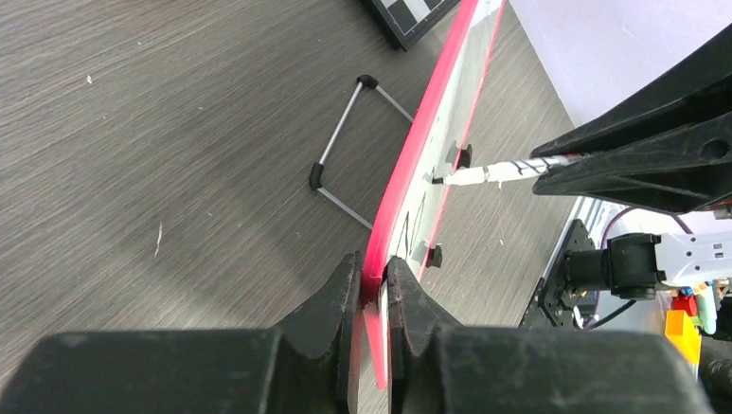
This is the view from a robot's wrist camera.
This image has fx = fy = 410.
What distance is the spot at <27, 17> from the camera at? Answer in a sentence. The camera depth at the spot at <27, 17> is 28.2 cm.
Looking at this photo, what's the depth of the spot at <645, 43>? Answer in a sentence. The camera is separated from the spot at <645, 43> by 65.8 cm.
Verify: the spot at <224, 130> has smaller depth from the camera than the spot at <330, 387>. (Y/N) N
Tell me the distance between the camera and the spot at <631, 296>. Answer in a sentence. The camera depth at the spot at <631, 296> is 53.5 cm.
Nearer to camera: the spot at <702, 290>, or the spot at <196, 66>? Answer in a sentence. In the depth comparison of the spot at <702, 290> and the spot at <196, 66>, the closer one is the spot at <196, 66>.
